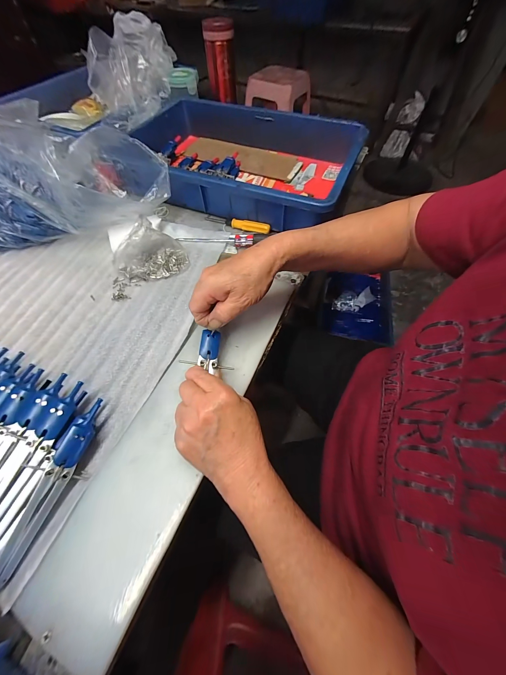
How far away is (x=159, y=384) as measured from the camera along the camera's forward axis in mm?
285

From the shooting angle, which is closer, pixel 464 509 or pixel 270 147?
pixel 464 509

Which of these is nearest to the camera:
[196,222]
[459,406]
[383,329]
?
[459,406]

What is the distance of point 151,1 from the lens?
5.487 ft

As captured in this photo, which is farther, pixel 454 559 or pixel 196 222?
pixel 196 222

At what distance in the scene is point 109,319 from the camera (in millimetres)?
338

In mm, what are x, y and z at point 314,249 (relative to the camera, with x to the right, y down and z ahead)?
(65, -96, 265)

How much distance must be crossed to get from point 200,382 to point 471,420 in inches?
8.02

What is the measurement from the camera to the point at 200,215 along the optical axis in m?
0.46

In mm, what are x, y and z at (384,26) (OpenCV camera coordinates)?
(746, -1775, 1365)

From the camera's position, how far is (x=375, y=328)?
1.11m

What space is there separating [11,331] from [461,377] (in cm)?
49.4

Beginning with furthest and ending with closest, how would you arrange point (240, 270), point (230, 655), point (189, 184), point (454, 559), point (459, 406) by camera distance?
point (230, 655)
point (189, 184)
point (240, 270)
point (459, 406)
point (454, 559)

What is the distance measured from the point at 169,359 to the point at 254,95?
1.87m

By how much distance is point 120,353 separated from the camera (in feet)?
1.03

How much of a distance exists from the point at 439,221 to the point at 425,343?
0.12 metres

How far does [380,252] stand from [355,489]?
0.25 metres

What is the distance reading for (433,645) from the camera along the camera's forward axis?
0.15 m

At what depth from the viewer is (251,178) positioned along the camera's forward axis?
0.51 metres

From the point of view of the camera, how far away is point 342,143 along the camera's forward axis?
519 millimetres

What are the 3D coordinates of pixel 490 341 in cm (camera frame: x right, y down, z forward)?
(16.5, 0.2, 17.7)

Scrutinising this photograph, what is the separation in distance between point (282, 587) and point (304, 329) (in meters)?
0.94

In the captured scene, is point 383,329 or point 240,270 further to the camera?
point 383,329
